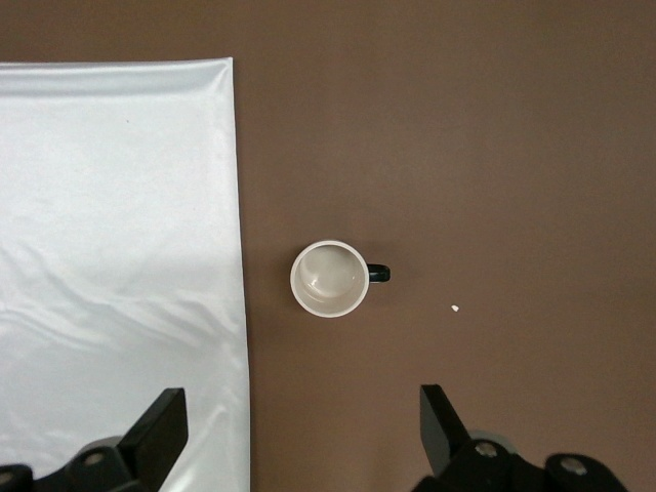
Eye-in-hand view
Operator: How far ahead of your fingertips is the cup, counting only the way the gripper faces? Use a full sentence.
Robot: Counting only the direction the gripper points, the cup is ahead of the jaw tips by 39.6 cm.
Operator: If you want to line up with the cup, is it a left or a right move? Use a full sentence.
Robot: Measured against the claw, the cup lies right.
